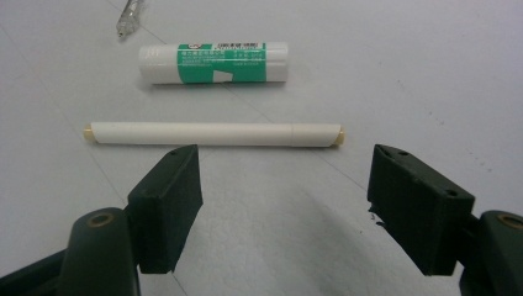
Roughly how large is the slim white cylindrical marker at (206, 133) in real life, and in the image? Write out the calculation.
Physical size ≈ 14.9 cm
Edge pixels: (84, 133), (343, 135)
Size in pixels = sqrt((343 - 84)^2 + (135 - 133)^2) = 259 px
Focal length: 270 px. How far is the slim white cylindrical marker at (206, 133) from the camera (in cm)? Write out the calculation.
Distance = focal length * physical size / size in pixels = 270 * 14.9 / 259 = 15.5 cm
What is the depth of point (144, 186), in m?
0.070
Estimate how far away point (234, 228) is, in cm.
12.9
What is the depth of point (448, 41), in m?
0.211
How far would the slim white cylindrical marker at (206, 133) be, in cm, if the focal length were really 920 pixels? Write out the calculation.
Distance = focal length * physical size / size in pixels = 920 * 14.9 / 259 = 52.9 cm
